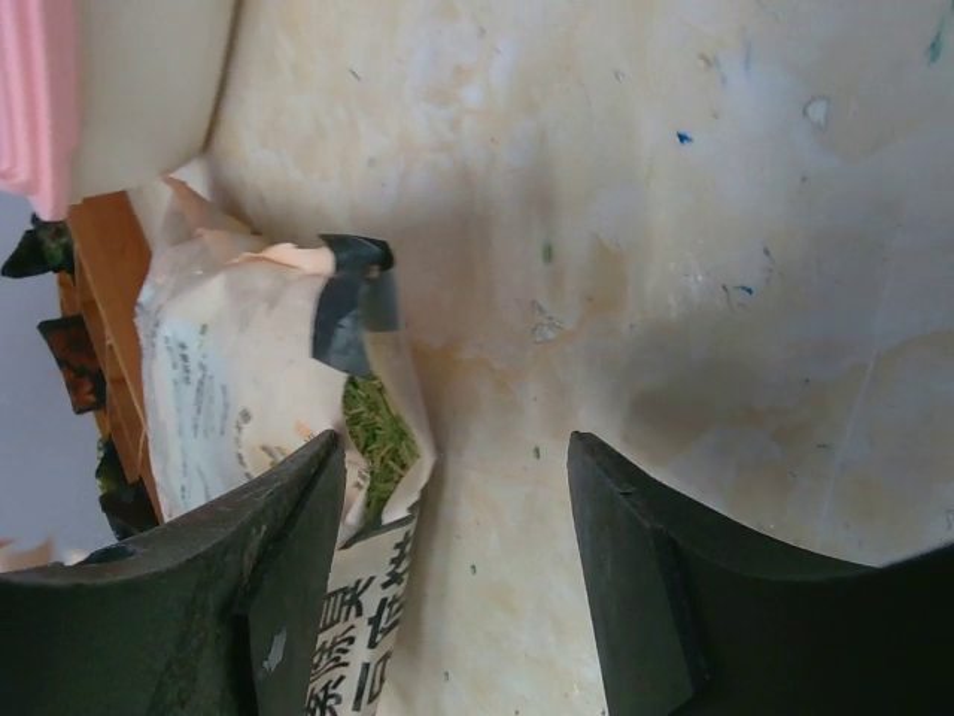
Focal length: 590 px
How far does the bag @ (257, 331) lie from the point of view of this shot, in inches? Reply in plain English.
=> The bag @ (257, 331) sits 7.2in from the camera.
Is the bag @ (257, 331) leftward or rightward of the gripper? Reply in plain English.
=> Measured against the claw, the bag @ (257, 331) lies left.
